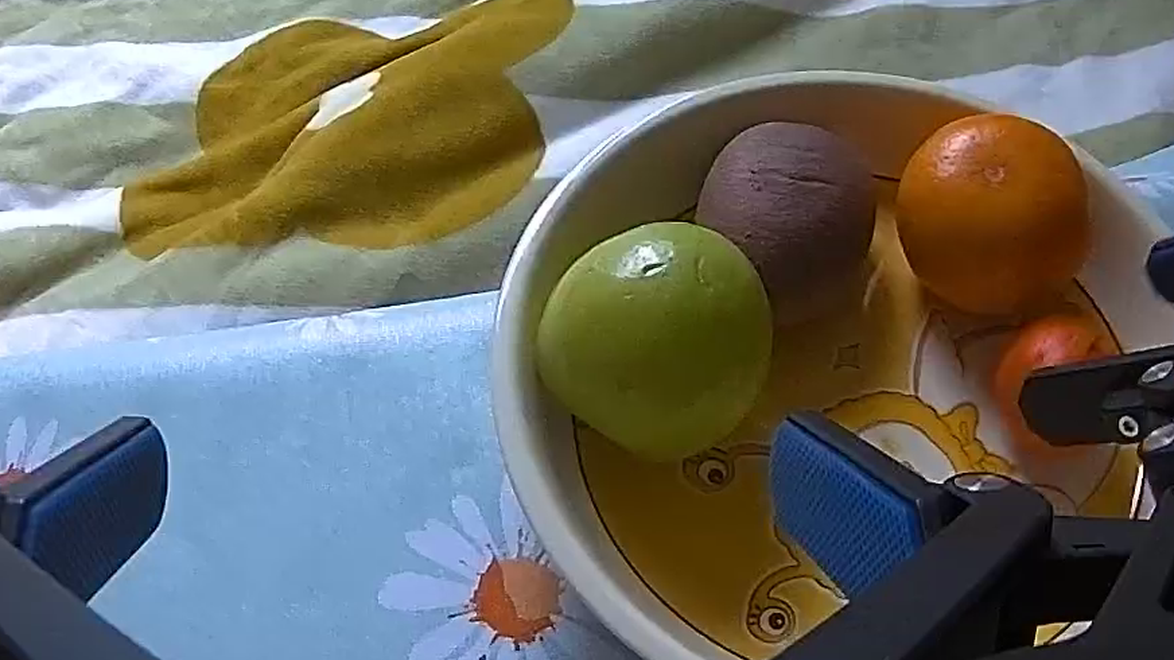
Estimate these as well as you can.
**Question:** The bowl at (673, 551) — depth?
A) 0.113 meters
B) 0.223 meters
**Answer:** B

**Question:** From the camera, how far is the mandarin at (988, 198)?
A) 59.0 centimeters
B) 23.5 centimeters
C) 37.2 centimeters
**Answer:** B

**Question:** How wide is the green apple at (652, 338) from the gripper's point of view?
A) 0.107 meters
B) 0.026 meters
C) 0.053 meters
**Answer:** C

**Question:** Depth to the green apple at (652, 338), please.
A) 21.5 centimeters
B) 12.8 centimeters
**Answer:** A

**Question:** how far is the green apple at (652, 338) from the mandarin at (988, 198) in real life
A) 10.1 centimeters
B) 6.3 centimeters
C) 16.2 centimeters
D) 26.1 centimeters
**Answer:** A

